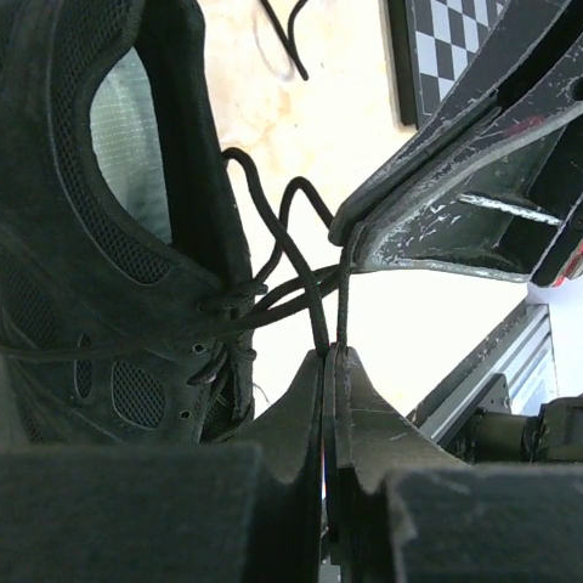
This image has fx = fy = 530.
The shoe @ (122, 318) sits 7cm from the gripper's fingertips.
